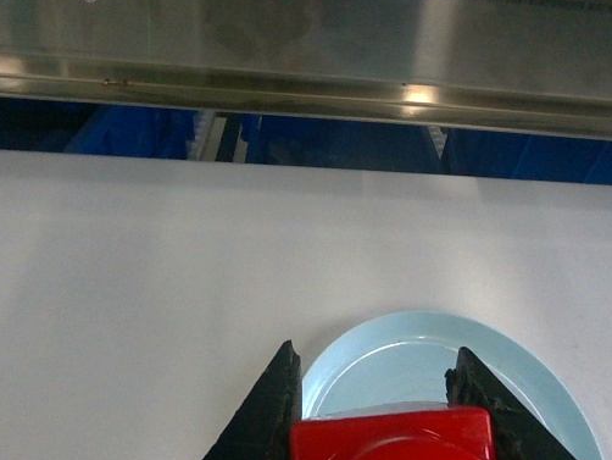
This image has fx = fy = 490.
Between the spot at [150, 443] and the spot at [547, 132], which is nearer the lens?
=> The spot at [150, 443]
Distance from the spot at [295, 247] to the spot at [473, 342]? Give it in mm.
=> 151 mm
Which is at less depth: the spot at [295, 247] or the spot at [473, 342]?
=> The spot at [473, 342]
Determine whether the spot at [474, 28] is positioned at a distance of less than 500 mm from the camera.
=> Yes
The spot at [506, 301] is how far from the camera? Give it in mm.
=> 366 mm
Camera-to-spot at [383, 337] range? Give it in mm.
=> 323 mm
